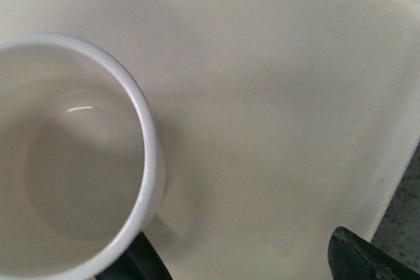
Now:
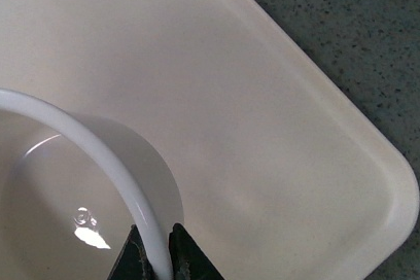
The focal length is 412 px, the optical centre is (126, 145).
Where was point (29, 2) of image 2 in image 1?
[13, 3]
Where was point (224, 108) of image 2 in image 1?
[225, 17]
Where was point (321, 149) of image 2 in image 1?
[335, 14]
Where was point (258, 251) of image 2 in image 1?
[315, 132]
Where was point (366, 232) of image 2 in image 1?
[417, 70]
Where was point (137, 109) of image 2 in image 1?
[144, 52]
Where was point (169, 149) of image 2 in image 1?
[188, 74]
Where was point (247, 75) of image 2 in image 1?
out of view
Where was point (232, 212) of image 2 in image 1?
[272, 107]
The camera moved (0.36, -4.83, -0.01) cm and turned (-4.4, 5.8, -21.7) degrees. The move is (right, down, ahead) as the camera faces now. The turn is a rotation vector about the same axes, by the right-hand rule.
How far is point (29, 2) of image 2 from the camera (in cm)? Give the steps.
Same point in image 1: (13, 3)
Lens distortion: small
Corrected for the turn = (13, 3) rotated by (4.4, -5.8, 21.7) degrees = (34, -79)
Disparity in y = -79 - 2 = -81 px
Pixels from centre = -79 - 145 = -224 px
Depth = (focal length * move down - pixels from centre * move ahead) / disparity = (412 * (-4.83) - (-224) * (-0.01)) / (-81) = (-1989.96 - 2.24) / (-81) = -1992.2 / (-81) = 24.6 cm
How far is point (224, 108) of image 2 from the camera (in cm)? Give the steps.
Same point in image 1: (225, 17)
Lens distortion: small
Corrected for the turn = (225, 17) rotated by (4.4, -5.8, 21.7) degrees = (230, 24)
Disparity in y = 24 - 108 = -84 px
Pixels from centre = 24 - 145 = -121 px
Depth = (focal length * move down - pixels from centre * move ahead) / disparity = (412 * (-4.83) - (-121) * (-0.01)) / (-84) = (-1989.96 - 1.21) / (-84) = -1991.17 / (-84) = 23.7 cm
